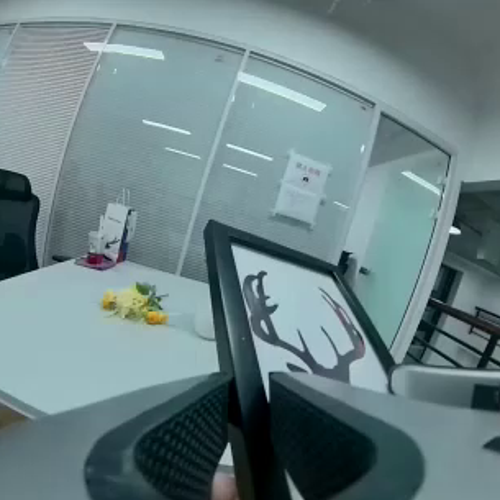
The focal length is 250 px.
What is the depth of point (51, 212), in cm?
164.0
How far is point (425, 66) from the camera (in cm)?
168.5
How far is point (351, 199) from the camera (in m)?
1.793
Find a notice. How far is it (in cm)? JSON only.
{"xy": [297, 187], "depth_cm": 174.4}
